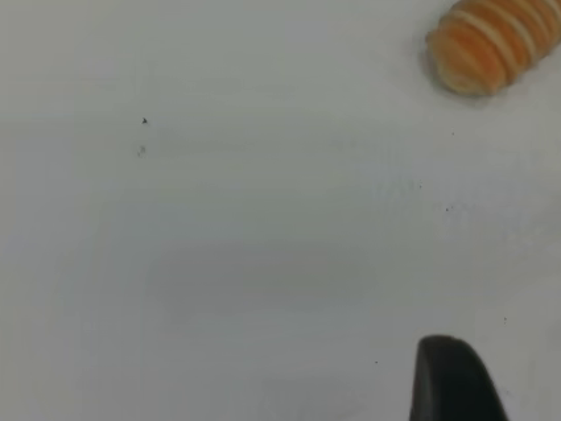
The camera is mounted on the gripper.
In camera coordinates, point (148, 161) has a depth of 491 mm.
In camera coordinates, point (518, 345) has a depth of 440 mm.
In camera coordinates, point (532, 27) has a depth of 494 mm.
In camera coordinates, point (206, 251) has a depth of 463 mm.
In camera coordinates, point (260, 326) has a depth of 443 mm.
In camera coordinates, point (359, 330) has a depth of 442 mm.
